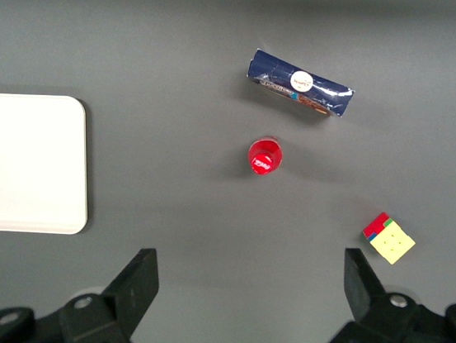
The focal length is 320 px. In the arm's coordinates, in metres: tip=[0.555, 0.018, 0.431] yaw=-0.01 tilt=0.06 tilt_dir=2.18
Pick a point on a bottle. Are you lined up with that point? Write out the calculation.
Bottle: at (265, 154)
Spot straight below the gripper: (268, 170)
Offset right in the image ≈ -0.004 m
Offset up in the image ≈ 0.020 m
Image right, in the arm's axes = (cos(yaw), sin(yaw)) = (cos(-0.01), sin(-0.01)) = (1.000, -0.010)
Image up, in the arm's axes = (-sin(yaw), cos(yaw)) = (0.010, 1.000)
Move = offset right · image right + offset up · image up = -0.004 · (1.000, -0.010) + 0.020 · (0.010, 1.000) = (-0.004, 0.020) m
New position = tip + move = (0.555, 0.018) + (-0.004, 0.020) = (0.551, 0.038) m
Length of the move = √((-0.004)² + 0.020²) = 0.02040 m
Lined up (within 0.02 m)? 0.02040 ≥ 0.02, so no
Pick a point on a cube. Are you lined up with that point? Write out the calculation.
Cube: at (383, 233)
Spot straight below the gripper: (268, 170)
Offset right in the image ≈ 0.189 m
Offset up in the image ≈ -0.131 m
Image right, in the arm's axes = (cos(yaw), sin(yaw)) = (cos(-0.01), sin(-0.01)) = (1.000, -0.010)
Image up, in the arm's axes = (-sin(yaw), cos(yaw)) = (0.010, 1.000)
Move = offset right · image right + offset up · image up = 0.189 · (1.000, -0.010) + (-0.131) · (0.010, 1.000) = (0.188, -0.133) m
New position = tip + move = (0.555, 0.018) + (0.188, -0.133) = (0.743, -0.115) m
Length of the move = √(0.188² + (-0.133)²) = 0.230 m
Lined up (within 0.02 m)? 0.230 ≥ 0.02, so no
